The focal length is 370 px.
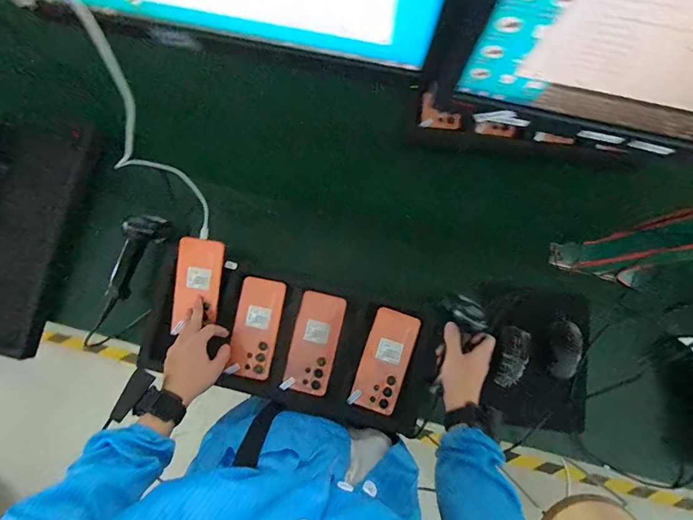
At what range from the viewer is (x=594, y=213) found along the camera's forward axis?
0.688 m

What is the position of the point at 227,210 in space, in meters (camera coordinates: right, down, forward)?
(-0.211, -0.086, 0.649)

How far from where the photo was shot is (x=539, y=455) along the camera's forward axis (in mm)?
1401

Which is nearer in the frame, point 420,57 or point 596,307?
point 420,57

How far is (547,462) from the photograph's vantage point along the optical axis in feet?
4.566

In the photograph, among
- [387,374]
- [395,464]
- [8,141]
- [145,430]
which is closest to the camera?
[145,430]

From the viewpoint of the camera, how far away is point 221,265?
2.151ft

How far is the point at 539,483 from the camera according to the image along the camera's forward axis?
1378 millimetres

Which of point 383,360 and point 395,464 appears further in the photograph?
point 383,360

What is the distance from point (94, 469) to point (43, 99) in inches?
31.27

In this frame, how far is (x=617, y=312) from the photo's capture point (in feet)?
2.351

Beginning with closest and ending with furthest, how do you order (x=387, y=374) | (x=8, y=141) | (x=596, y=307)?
1. (x=387, y=374)
2. (x=596, y=307)
3. (x=8, y=141)

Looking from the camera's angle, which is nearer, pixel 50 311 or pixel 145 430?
pixel 145 430

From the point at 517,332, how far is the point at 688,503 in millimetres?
1474

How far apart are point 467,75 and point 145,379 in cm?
55.8

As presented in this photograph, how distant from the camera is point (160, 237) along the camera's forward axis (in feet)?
2.391

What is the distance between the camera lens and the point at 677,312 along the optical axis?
711 mm

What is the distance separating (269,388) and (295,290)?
0.174 metres

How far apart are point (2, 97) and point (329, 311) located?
2.777ft

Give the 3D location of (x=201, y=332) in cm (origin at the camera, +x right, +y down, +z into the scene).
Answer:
(-23.9, 11.9, 60.3)

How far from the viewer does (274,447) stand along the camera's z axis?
1.672 feet

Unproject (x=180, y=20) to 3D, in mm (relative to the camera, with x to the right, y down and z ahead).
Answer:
(-139, -200, 307)

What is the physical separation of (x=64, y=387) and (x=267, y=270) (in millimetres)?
1976
